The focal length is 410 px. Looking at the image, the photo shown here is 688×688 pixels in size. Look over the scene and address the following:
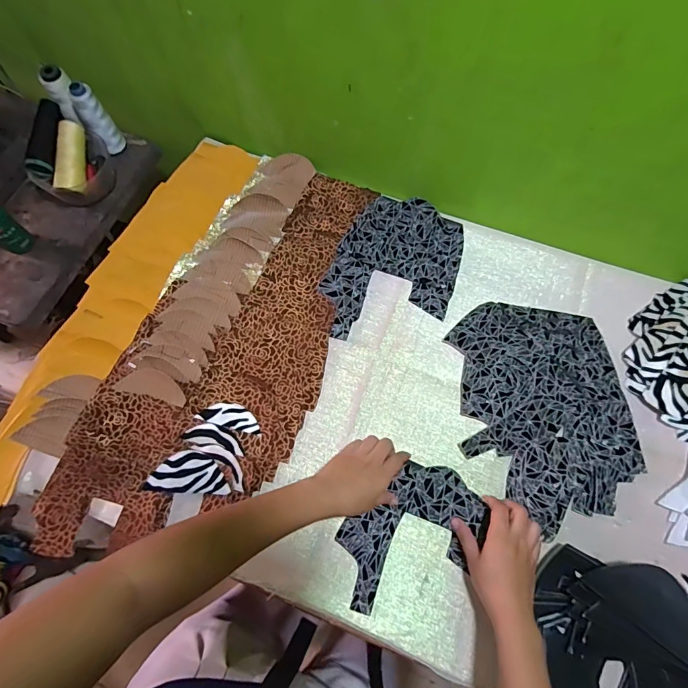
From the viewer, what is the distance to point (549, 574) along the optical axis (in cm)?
47.3

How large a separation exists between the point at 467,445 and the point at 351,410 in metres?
0.160

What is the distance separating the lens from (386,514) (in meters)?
0.512

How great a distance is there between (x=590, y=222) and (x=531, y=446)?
343 millimetres

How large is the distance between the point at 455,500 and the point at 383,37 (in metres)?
0.562

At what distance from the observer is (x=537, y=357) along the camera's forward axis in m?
0.569

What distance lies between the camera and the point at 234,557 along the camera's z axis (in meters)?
0.363

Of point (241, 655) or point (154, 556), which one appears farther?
point (241, 655)

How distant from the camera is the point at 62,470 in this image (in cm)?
51.9

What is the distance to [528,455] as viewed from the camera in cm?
52.6

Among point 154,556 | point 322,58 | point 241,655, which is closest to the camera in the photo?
point 154,556

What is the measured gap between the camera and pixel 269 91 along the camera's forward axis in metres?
0.610

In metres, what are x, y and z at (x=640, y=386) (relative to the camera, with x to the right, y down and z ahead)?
(0.411, 0.059, 0.563)

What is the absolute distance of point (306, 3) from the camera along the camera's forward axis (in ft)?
1.575

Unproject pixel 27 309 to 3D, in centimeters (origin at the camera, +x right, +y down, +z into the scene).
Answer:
(-48.7, -5.3, 62.3)

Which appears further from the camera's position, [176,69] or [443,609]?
[176,69]

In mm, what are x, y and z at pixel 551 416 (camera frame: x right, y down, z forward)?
(279, 97, 547)

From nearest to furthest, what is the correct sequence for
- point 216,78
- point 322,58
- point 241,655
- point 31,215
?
point 241,655, point 322,58, point 216,78, point 31,215

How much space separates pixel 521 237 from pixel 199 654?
719 millimetres

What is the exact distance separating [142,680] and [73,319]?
0.460 meters

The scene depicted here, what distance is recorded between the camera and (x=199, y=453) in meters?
0.531

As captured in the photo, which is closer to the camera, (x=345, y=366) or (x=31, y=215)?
(x=345, y=366)

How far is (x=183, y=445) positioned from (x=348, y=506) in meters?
0.237
